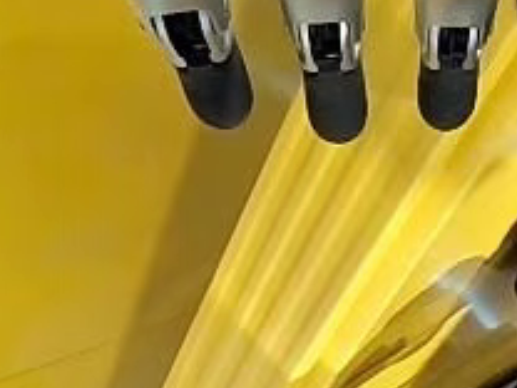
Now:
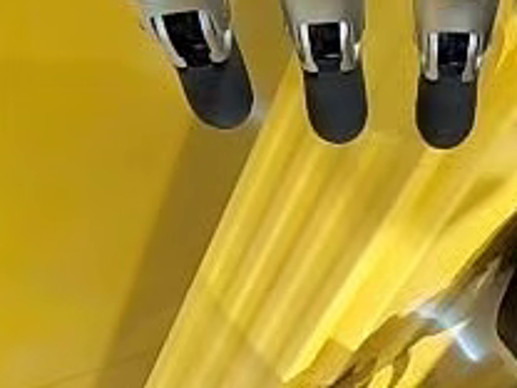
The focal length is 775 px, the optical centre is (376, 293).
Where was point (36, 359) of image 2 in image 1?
[63, 327]
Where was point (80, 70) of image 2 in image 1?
[103, 46]
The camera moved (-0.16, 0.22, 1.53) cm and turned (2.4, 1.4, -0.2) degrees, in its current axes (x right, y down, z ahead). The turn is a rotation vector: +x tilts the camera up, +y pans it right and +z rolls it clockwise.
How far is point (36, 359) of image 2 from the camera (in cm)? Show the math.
Same point in image 1: (63, 327)
Lens distortion: small
Corrected for the turn = (63, 327) rotated by (-2.4, -1.4, 0.2) degrees = (40, 359)
Parallax in x = 40 - 36 = 4 px, too small to triangulate
Estimated depth: about 85.6 cm
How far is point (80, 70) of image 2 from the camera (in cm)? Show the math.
Same point in image 1: (103, 46)
Lens distortion: small
Corrected for the turn = (103, 46) rotated by (-2.4, -1.4, 0.2) degrees = (86, 78)
Parallax in y = 78 - 70 = 8 px, too small to triangulate
Estimated depth: about 60.3 cm
